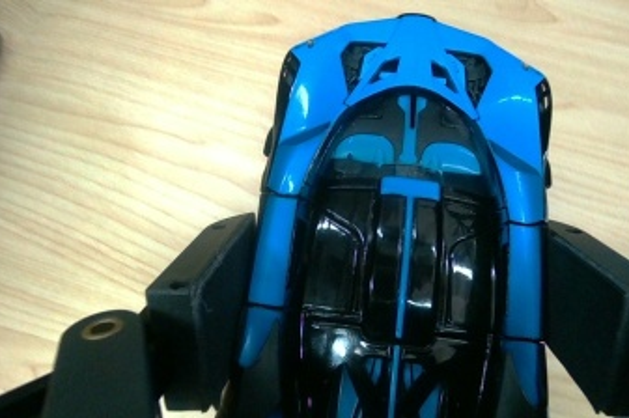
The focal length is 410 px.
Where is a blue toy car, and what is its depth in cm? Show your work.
Pixel: (391, 346)
Opposite edges: (257, 230), (543, 232)
Size in the image = √((543 - 257)² + (232 - 230)²) = 286 px
Real size ≈ 5.9 cm
Depth = focal length · real size / size in the image = 410 · 5.9 / 286 = 8.5 cm
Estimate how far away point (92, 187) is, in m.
0.209
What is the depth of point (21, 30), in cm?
24.5
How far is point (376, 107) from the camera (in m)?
0.091
